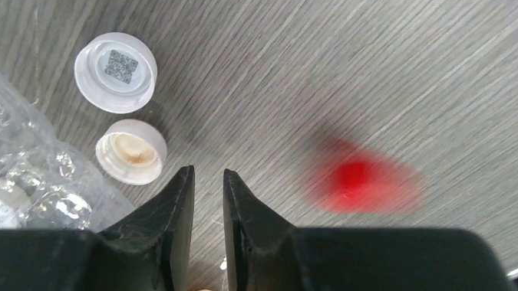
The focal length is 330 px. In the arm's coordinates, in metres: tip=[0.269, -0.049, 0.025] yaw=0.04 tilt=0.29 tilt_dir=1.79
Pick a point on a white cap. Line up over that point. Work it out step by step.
White cap: pixel (115, 67)
Going straight down, the gripper lands at: (209, 154)
Error right in the image ≈ -0.038 m
Error up in the image ≈ 0.046 m
Image right, in the arm's axes = (cos(yaw), sin(yaw)) = (cos(0.04), sin(0.04)) = (0.999, 0.040)
Image up, in the arm's axes = (-sin(yaw), cos(yaw)) = (-0.040, 0.999)
Move = error right × image right + error up × image up = -0.038 × (0.999, 0.040) + 0.046 × (-0.040, 0.999) = (-0.040, 0.044) m
Goal = tip + move = (0.269, -0.049) + (-0.040, 0.044) = (0.229, -0.005) m
Distance to move = √((-0.040)² + 0.044²) = 0.059 m
Lined up to begin with (within 0.02 m)? 0.059 ≥ 0.02, so no
